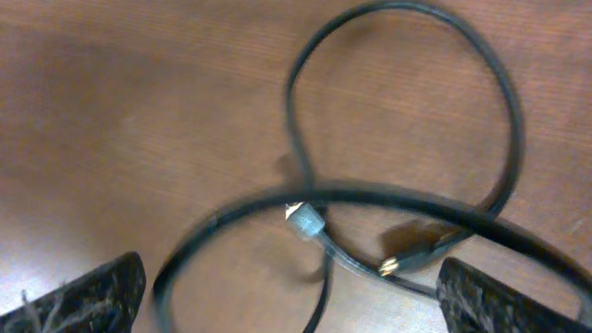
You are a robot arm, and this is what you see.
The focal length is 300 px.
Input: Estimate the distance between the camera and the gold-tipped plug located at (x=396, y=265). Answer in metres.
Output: 0.178 metres
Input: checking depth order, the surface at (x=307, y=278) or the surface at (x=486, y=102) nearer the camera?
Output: the surface at (x=486, y=102)
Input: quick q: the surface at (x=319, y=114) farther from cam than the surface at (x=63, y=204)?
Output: no
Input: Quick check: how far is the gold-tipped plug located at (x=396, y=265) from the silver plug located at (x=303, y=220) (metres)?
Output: 0.061 metres
